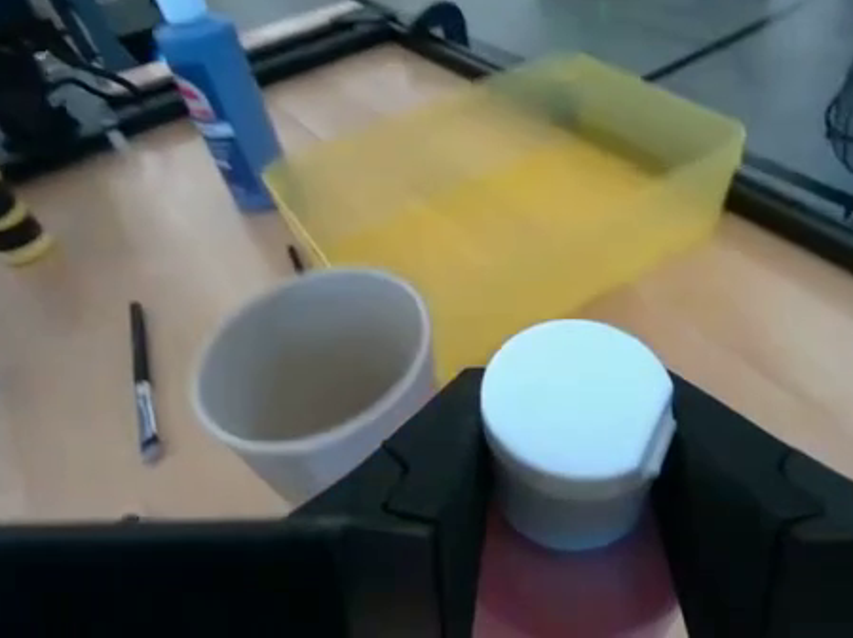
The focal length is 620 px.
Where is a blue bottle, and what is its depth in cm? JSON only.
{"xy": [198, 37], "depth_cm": 39.1}
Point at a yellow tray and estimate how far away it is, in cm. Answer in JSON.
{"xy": [530, 188], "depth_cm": 46.3}
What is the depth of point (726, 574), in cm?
7.2
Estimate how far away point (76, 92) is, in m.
0.592
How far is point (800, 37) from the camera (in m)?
2.606
